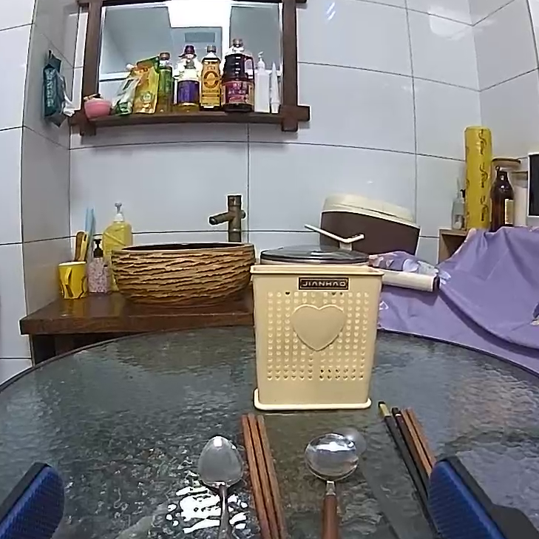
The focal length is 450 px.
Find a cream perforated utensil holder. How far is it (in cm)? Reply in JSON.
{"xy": [316, 339], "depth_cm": 48.7}
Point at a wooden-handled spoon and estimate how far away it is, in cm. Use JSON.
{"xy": [328, 500], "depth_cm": 31.5}
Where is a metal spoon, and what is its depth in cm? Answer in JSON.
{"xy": [221, 500], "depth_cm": 33.2}
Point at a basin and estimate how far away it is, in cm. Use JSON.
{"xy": [182, 271], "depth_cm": 105.0}
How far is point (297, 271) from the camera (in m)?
0.47
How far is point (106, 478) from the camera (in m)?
0.36
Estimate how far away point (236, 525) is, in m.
0.31
